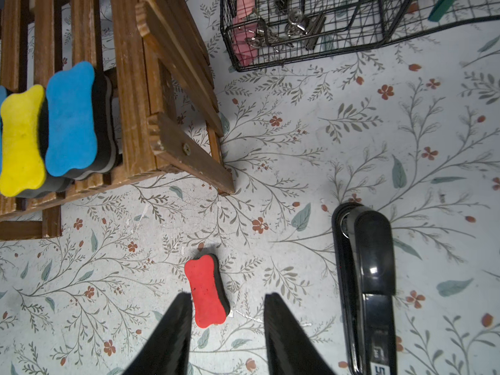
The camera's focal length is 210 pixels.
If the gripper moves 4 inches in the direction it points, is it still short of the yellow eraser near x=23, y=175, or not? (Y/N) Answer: N
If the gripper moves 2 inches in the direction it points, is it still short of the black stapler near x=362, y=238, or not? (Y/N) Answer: Y
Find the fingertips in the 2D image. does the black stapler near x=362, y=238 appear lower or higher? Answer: In the 2D image, the black stapler near x=362, y=238 appears higher than the fingertips.
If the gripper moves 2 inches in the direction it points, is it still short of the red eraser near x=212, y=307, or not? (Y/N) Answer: Y
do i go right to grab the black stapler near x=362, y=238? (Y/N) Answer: Y
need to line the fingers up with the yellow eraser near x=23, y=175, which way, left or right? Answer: From what I can see, left.
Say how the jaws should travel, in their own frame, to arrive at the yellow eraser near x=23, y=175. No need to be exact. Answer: The gripper should go 0.14 metres left, 0.03 metres up and 0.07 metres forward.
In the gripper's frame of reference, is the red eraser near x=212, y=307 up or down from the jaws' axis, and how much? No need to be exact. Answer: For the arm to point straight at the red eraser near x=212, y=307, its up/down shift in the end effector's frame is 0.13 metres down.
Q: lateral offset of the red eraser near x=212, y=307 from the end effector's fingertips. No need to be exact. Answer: Around 0.02 metres left.
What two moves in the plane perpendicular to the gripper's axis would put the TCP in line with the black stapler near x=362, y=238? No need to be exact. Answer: The sideways and vertical offset from the gripper's axis to the black stapler near x=362, y=238 is 0.11 metres right and 0.03 metres down.
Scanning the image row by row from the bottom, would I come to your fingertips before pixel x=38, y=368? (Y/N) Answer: N.
